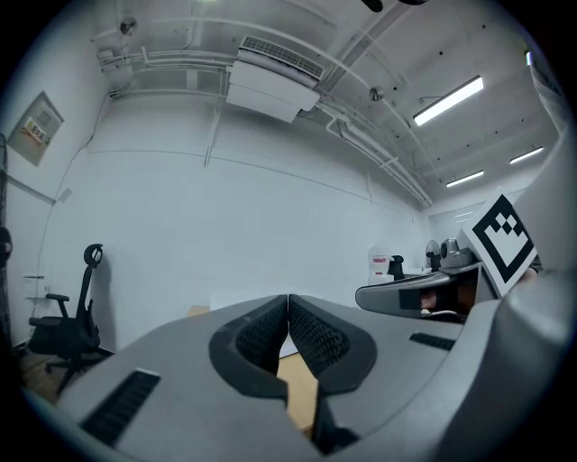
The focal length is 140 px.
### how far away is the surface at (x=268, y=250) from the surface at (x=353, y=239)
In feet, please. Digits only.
4.5

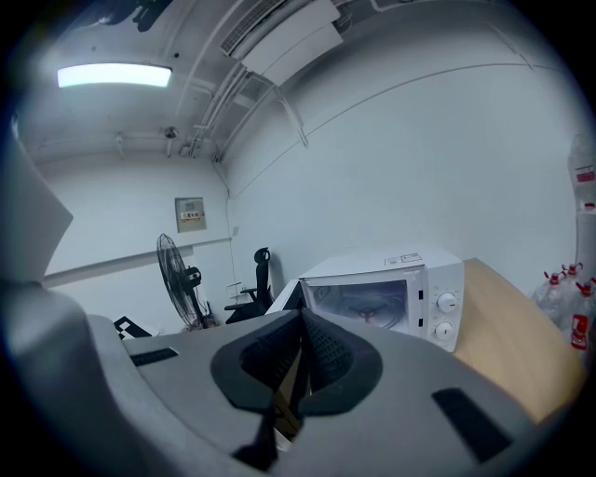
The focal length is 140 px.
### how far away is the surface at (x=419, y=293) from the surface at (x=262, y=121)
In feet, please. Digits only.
8.2

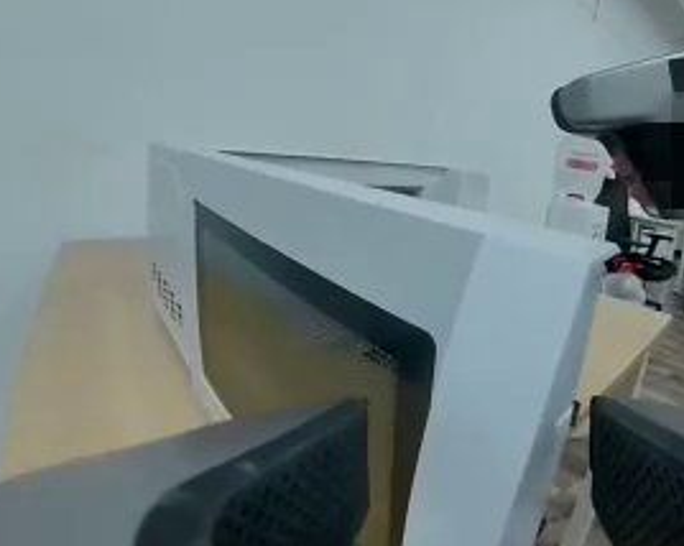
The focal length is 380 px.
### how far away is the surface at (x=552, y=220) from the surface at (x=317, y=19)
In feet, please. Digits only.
6.1

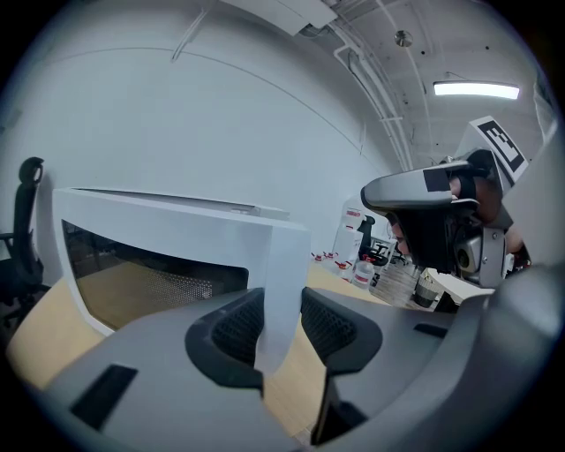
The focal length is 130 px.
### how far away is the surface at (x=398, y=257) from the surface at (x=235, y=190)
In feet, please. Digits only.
18.4

